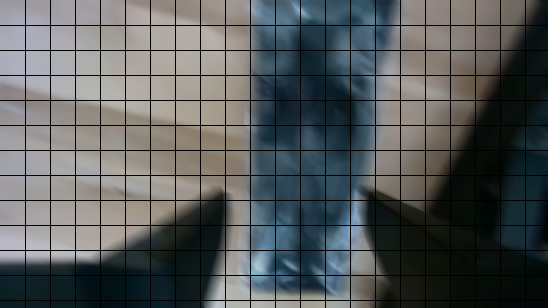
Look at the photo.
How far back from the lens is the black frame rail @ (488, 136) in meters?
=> The camera depth at the black frame rail @ (488, 136) is 0.131m.
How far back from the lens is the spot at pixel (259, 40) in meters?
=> The depth of the spot at pixel (259, 40) is 0.120m.
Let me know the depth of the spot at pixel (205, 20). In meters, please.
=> The spot at pixel (205, 20) appears at a camera distance of 0.118m.
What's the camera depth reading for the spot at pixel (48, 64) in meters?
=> The spot at pixel (48, 64) is at a depth of 0.122m.
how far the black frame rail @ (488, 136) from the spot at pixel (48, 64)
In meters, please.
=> The segment joining the black frame rail @ (488, 136) and the spot at pixel (48, 64) has a length of 0.204m.
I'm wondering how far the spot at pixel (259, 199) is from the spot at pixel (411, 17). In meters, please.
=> The straight-line distance between the spot at pixel (411, 17) and the spot at pixel (259, 199) is 0.111m.
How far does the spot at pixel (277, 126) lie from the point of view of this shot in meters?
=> Along the camera's viewing axis, the spot at pixel (277, 126) is 0.133m out.
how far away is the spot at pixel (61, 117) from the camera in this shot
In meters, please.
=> The distance from the camera to the spot at pixel (61, 117) is 0.131m.
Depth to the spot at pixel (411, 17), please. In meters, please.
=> The depth of the spot at pixel (411, 17) is 0.121m.
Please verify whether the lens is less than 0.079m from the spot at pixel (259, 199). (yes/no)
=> no
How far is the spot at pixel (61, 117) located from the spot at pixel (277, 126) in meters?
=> The distance separating the spot at pixel (61, 117) and the spot at pixel (277, 126) is roughly 0.103m.
